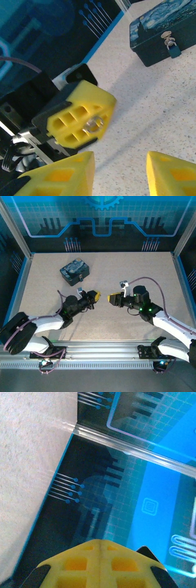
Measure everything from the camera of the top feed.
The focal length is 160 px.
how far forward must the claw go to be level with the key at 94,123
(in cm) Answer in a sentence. The approach depth from the fingertips to the key at 94,123 is about 5.1 centimetres.
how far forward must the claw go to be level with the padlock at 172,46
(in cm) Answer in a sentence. The approach depth from the fingertips to the padlock at 172,46 is about 31.7 centimetres.
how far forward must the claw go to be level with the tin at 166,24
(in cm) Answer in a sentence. The approach depth from the fingertips to the tin at 166,24 is about 31.6 centimetres.
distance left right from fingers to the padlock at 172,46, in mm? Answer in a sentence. The left-right offset of the padlock at 172,46 with respect to the end effector is 125 millimetres right.
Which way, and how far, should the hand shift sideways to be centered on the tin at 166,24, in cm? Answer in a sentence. The left-right offset of the tin at 166,24 with respect to the end effector is 10.3 centimetres right.
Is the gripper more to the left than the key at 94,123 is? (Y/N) N
